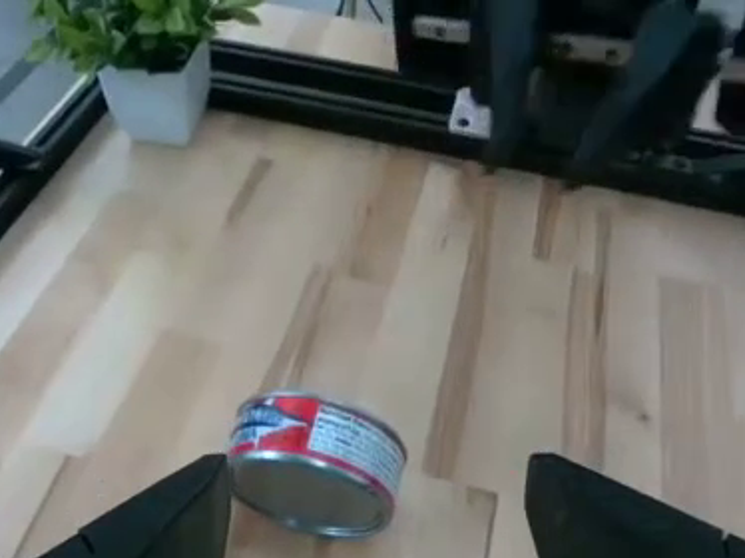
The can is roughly 7.8 cm across.
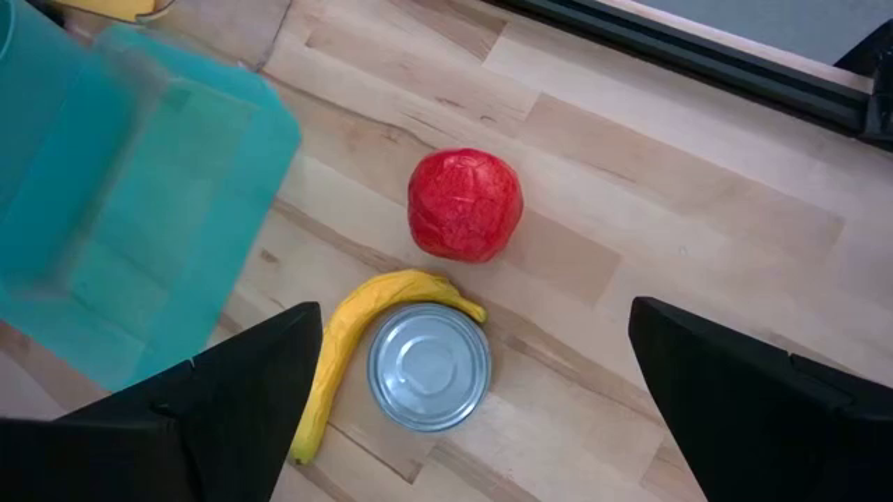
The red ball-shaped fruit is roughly 7.3 cm across.
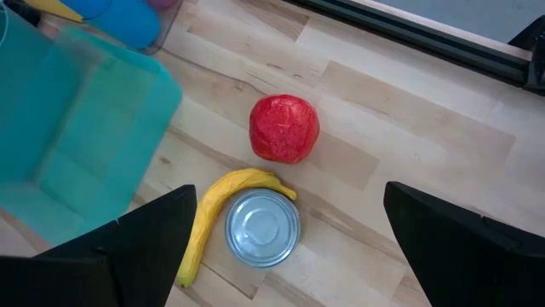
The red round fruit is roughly 7.4 cm across.
